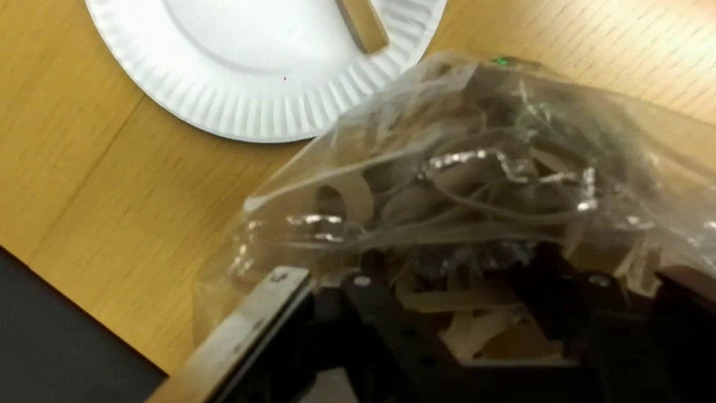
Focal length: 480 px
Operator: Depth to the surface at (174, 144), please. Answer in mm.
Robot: Around 335 mm
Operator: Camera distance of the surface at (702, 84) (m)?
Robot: Around 0.277 m
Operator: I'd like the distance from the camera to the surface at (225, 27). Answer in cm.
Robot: Around 30.5 cm
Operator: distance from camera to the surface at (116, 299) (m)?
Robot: Around 0.378 m
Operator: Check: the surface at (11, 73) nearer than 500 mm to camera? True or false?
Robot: True
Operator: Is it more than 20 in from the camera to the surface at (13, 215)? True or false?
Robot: False
